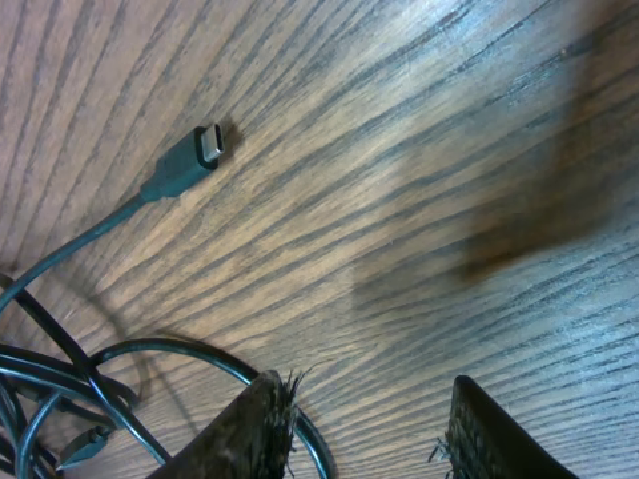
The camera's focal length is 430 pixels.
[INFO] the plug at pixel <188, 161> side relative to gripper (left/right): left
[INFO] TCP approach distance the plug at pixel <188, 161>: 4.0 centimetres
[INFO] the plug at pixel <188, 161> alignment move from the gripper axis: left: 5.0 centimetres, up: 4.2 centimetres
